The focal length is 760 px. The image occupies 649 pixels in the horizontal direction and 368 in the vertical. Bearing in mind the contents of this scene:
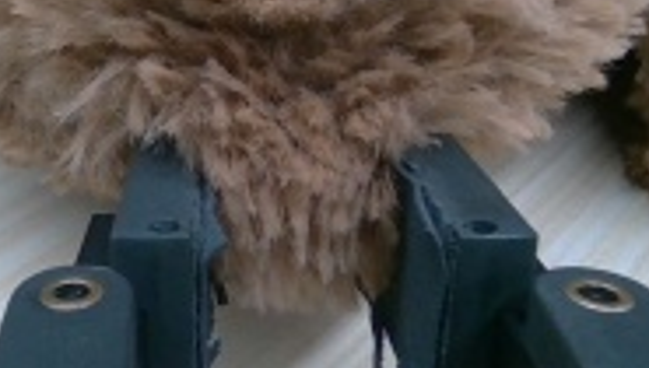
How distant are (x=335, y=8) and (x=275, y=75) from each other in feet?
0.037

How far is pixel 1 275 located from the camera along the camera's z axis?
149 mm

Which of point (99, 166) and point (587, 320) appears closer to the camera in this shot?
point (587, 320)

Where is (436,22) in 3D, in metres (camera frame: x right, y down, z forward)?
(0.013, -0.019, 0.089)

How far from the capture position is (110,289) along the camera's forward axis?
2.71 inches

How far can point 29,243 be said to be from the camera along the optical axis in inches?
6.12

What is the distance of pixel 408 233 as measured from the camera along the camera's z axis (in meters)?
0.087

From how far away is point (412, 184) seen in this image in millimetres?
87

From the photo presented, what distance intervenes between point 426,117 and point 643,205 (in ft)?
0.358

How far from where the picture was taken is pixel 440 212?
0.078 metres

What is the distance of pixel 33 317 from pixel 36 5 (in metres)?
0.034

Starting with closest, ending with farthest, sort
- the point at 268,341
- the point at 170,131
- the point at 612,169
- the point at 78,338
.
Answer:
the point at 78,338, the point at 170,131, the point at 268,341, the point at 612,169

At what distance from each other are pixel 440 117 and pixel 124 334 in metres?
0.049

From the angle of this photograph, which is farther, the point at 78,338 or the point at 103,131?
the point at 103,131

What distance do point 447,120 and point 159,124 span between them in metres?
0.036

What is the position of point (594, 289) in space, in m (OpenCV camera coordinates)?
(0.024, 0.009, 0.073)

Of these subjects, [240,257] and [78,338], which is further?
[240,257]

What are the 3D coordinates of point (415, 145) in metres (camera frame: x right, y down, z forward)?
(0.011, -0.005, 0.096)

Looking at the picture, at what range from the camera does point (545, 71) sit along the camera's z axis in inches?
3.79

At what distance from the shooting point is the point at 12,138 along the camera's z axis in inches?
3.84

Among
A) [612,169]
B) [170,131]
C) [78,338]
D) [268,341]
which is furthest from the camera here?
[612,169]

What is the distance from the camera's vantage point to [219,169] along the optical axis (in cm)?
8.8
